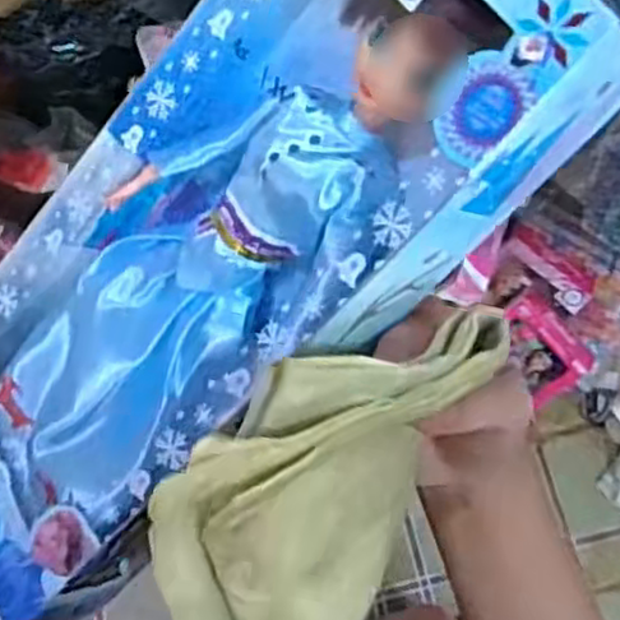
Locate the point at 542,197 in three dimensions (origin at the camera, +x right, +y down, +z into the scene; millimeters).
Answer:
(306, -149, 1143)

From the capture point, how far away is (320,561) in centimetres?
33.4

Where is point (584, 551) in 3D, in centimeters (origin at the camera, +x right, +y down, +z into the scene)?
(43.8, 38.1, 144.4)

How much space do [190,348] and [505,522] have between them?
0.525 ft

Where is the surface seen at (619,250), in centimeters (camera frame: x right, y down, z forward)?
(33.3, -6.5, 94.4)

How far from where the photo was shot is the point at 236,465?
0.255 metres

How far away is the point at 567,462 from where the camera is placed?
1424 millimetres

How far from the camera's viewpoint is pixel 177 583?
29.4 centimetres

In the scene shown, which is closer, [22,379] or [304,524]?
[304,524]

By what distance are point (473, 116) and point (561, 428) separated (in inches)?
49.10

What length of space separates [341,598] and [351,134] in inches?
6.95

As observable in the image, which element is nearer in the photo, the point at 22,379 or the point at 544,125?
the point at 544,125

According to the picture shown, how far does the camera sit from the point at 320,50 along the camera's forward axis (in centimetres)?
33.2

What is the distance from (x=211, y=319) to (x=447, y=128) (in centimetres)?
11.8

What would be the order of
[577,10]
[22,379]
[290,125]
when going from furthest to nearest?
[22,379] > [290,125] > [577,10]

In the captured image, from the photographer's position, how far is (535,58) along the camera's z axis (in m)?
0.234

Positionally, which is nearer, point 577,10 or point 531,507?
point 577,10

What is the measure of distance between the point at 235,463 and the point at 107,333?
0.100 metres

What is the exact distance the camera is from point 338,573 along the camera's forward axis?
343 millimetres

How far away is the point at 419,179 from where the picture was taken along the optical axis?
254 mm

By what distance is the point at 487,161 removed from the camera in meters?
0.243

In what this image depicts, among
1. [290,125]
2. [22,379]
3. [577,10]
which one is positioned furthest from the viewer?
[22,379]

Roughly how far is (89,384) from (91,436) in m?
0.020
